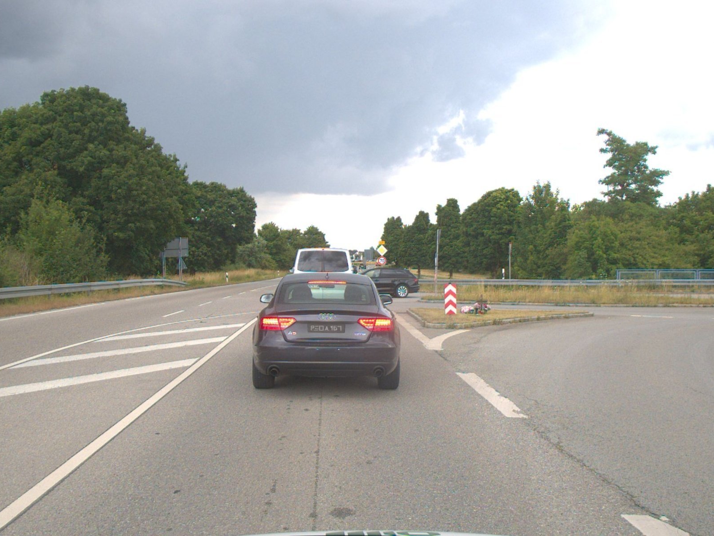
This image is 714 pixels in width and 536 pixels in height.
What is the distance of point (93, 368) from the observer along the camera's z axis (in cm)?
1049

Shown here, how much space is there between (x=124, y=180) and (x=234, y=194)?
3720cm

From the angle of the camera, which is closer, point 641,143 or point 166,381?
point 166,381

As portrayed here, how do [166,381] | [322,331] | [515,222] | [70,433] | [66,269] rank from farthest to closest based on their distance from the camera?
[515,222], [66,269], [166,381], [322,331], [70,433]

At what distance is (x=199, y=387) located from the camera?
29.3 feet

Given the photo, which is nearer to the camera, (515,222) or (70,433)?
(70,433)

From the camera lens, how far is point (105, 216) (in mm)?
42332

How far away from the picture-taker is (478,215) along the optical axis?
240 feet

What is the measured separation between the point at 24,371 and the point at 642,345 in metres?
11.2

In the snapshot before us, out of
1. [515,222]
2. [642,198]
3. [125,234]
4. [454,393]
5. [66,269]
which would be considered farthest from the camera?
[515,222]

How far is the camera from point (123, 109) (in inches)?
1894

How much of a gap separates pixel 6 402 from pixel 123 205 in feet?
115

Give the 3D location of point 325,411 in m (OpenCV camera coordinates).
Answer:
(-0.33, 1.45, 7.66)

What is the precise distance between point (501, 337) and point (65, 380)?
30.5 ft

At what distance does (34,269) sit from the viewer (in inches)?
1138

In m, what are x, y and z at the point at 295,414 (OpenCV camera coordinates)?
(-0.65, 1.47, 7.59)

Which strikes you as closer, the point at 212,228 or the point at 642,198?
the point at 642,198

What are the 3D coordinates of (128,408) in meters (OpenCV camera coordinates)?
(-2.45, 1.44, 7.71)

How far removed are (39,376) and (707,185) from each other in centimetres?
6717

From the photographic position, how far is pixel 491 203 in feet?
235

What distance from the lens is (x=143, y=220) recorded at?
42536 mm

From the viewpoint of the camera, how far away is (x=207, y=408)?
7745 millimetres

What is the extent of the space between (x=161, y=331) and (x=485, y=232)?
57.3 m
